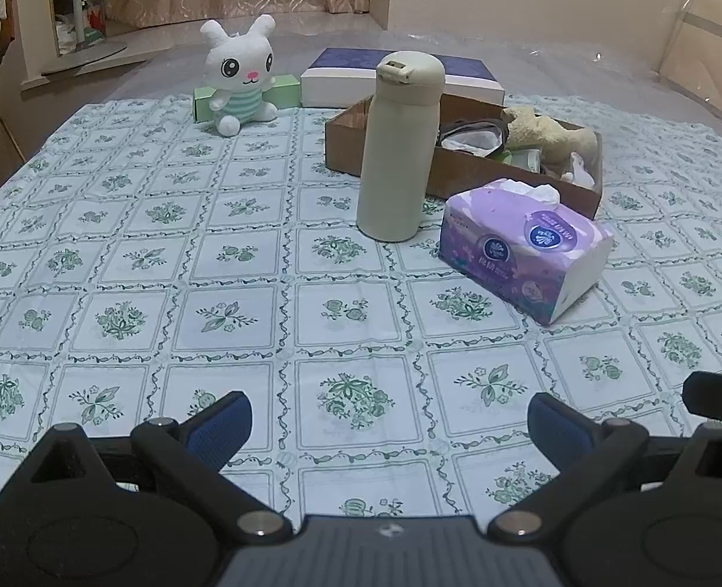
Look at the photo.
### Distance from camera: which is greater, the flat blue-and-white box or pixel [371, 365]? Reply in plain English.
Of the flat blue-and-white box and pixel [371, 365], the one farther from the camera is the flat blue-and-white box.

### What distance separates the floral tablecloth at [125, 247] from the camera? Reply in plain English.
Looking through the camera, the floral tablecloth at [125, 247] is about 16.6 inches away.

### Where in the image can you see the green box?
[284, 93]

### Quick one: depth of pixel [712, 195]? Reply in plain English.
In this image, the depth of pixel [712, 195] is roughly 22.5 inches.

### Estimate the true distance between pixel [707, 443] and pixel [518, 577]. Reply in plain English.
Taking depth into account, pixel [707, 443] and pixel [518, 577] are 2.2 inches apart.

### Does the purple tissue pack lie beyond 6 inches of the camera? (Y/N)
Y

